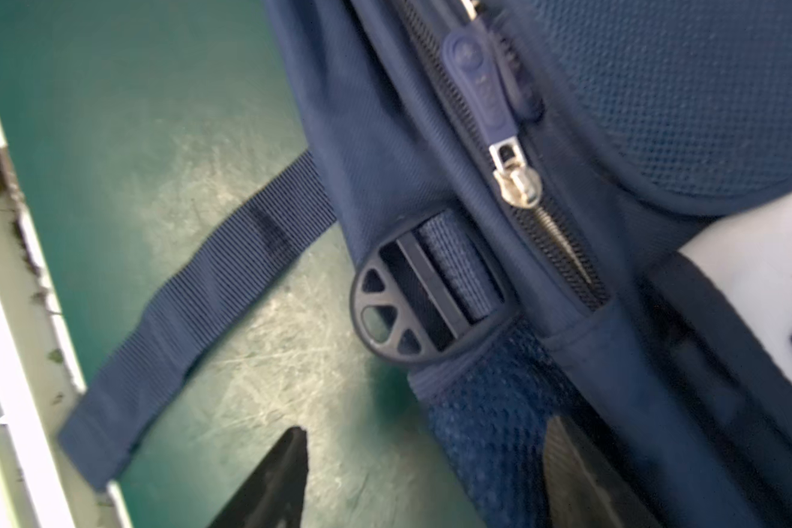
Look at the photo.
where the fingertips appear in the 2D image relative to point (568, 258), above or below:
below
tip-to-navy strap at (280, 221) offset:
left by 5 cm, up by 3 cm, forward by 6 cm
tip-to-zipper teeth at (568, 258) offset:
right by 3 cm, up by 4 cm, forward by 2 cm
